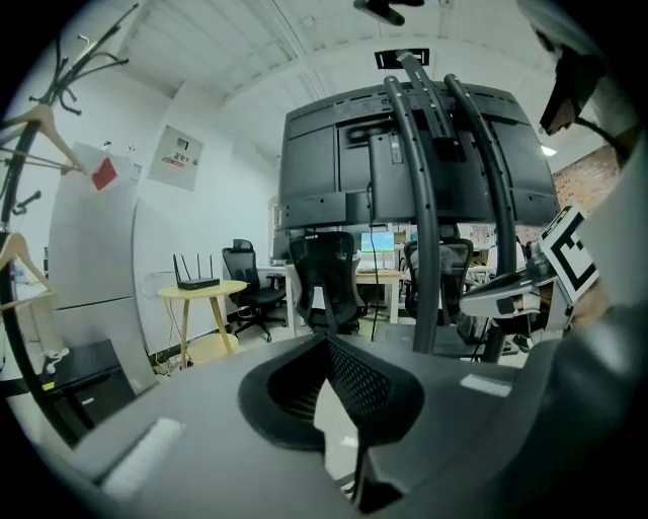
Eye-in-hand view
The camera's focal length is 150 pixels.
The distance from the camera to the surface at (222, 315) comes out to 1.54 m.
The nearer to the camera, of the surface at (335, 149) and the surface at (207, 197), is the surface at (335, 149).
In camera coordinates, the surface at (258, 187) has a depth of 2.27 m.
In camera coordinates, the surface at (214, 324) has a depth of 1.39 m.
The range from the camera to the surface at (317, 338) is 0.10 m.
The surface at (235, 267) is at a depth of 1.67 m.
